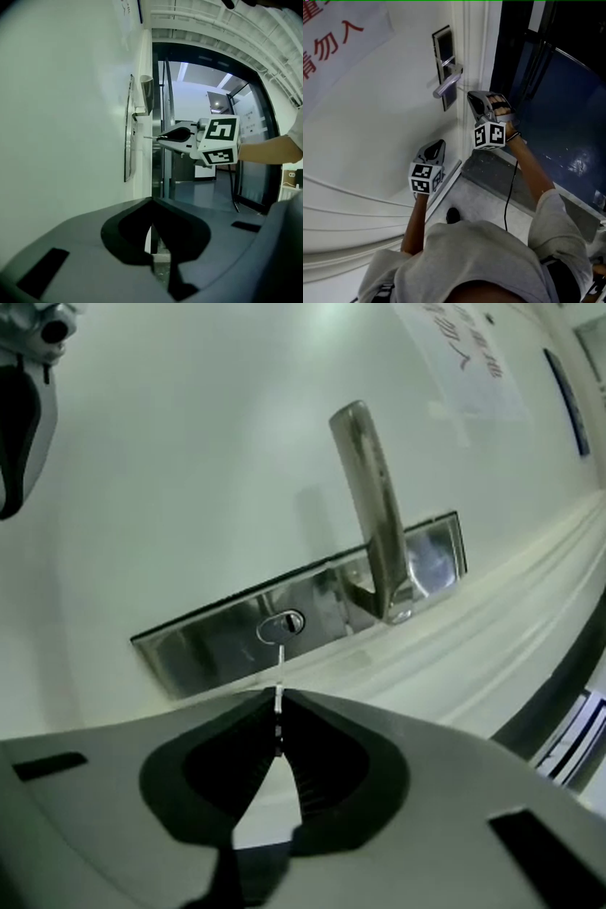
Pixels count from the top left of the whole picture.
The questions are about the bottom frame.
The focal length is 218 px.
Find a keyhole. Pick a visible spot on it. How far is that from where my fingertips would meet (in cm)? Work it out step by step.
Where the fingertips would meet: pixel (267, 691), depth ≈ 10.7 cm
Keyhole: pixel (282, 625), depth ≈ 17.7 cm
Forward = object depth - fingertip depth = 17.7 - 10.7 = 7.0 cm
Right of the fingertips ≈ 0.8 cm
Down from the fingertips ≈ -2.3 cm
Total distance = sqrt(forward^2 + right^2 + down^2) = sqrt(7.0^2 + 0.8^2 + (-2.3)^2) = 7.4 cm
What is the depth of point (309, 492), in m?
0.171
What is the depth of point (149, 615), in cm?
17.4
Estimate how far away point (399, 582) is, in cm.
12.1
